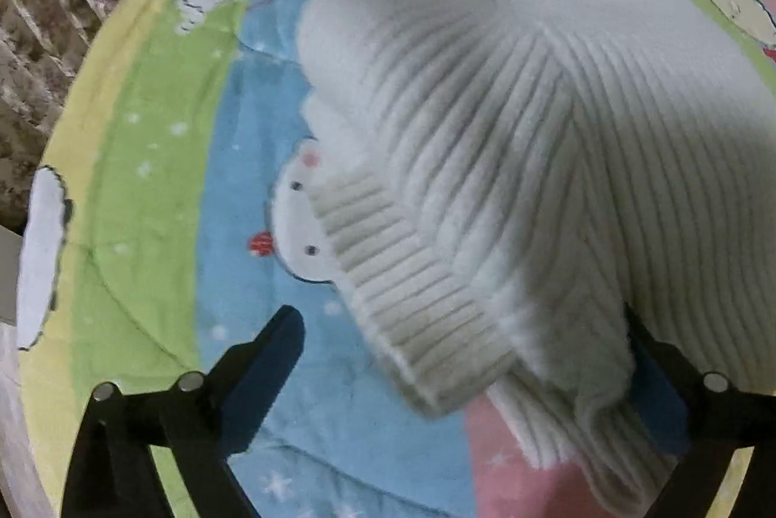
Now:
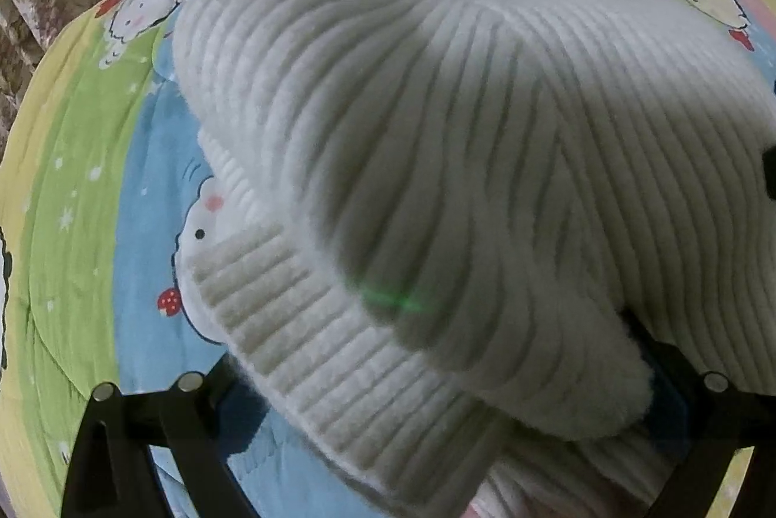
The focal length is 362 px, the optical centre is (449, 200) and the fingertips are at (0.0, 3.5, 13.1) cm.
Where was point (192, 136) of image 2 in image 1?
[289, 102]
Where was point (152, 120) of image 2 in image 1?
[242, 86]
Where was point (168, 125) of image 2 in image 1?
[260, 91]
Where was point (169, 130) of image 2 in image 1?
[261, 96]
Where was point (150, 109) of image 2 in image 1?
[239, 75]
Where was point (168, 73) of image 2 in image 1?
[255, 44]
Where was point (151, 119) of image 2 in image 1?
[241, 84]
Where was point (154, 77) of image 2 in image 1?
[239, 46]
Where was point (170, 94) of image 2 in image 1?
[259, 63]
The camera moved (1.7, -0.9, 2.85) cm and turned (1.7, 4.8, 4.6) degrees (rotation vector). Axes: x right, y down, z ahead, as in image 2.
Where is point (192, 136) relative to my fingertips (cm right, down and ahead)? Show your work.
Match in image 1: (289, 102)
Lens distortion: too large to triangulate
Estimated depth ~ 13.7 cm
Right of the camera ~ -12.1 cm
Down from the camera ~ -3.0 cm
From the fingertips = (right, down, depth) - fingertips = (-12.1, -3.0, 13.7) - (0.0, 3.5, 13.1) = (-12.1, -6.5, 0.6) cm
Between the fingers? no
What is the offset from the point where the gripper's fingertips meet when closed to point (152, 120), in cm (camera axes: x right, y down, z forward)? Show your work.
Match in image 1: (242, 86)
Lens distortion: too large to triangulate
Estimated depth ~ 13.8 cm
Right of the camera ~ -15.5 cm
Down from the camera ~ -4.1 cm
From the fingertips = (right, down, depth) - fingertips = (-15.5, -4.1, 13.8) - (0.0, 3.5, 13.1) = (-15.5, -7.6, 0.7) cm
Between the fingers? no
